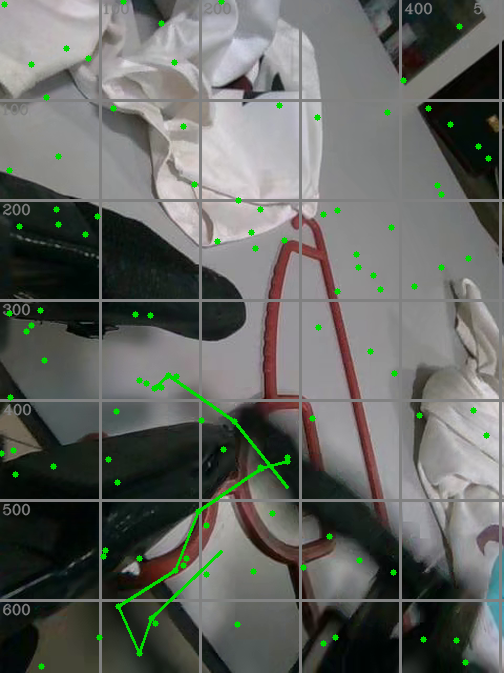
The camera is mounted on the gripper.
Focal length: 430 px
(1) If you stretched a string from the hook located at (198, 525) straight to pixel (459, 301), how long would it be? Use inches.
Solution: The actual distance between the hook located at (198, 525) and pixel (459, 301) is close to 16.5 inches.
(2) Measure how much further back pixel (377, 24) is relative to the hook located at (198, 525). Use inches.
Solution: The extra depth of pixel (377, 24) over the hook located at (198, 525) is 33.3 inches.
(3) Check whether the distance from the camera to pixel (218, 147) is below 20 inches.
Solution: yes
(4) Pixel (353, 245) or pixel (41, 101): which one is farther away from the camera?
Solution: Of the pair pixel (353, 245) and pixel (41, 101), the one farther out is pixel (353, 245).
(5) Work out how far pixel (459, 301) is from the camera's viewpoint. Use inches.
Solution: The depth of pixel (459, 301) is 18.9 inches.
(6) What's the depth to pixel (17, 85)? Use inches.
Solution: The distance from the camera to pixel (17, 85) is 7.1 inches.
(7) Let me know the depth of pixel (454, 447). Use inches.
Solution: From where the picture was taken, pixel (454, 447) is about 11.9 inches away.
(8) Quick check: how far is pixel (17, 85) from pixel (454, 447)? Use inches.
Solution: Straight-line distance, pixel (17, 85) to pixel (454, 447): 13.0 inches.
